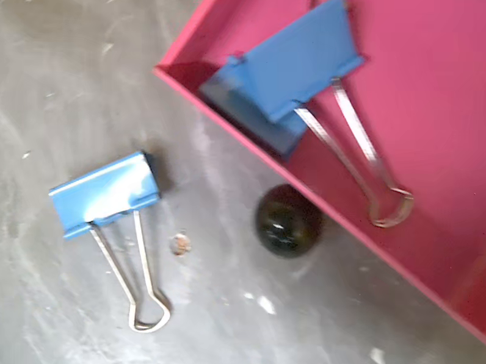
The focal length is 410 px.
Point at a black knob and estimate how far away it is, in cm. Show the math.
Location: (286, 213)
Endpoints: (259, 201), (313, 245)
Size in pixels = √((313 − 259)² + (245 − 201)²) = 70 px
True size ≈ 2.8 cm
Distance = focal length × true size / size in pixels = 410 × 2.8 / 70 = 16.4 cm
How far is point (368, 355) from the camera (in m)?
0.188
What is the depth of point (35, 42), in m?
0.240
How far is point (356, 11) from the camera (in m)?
0.203
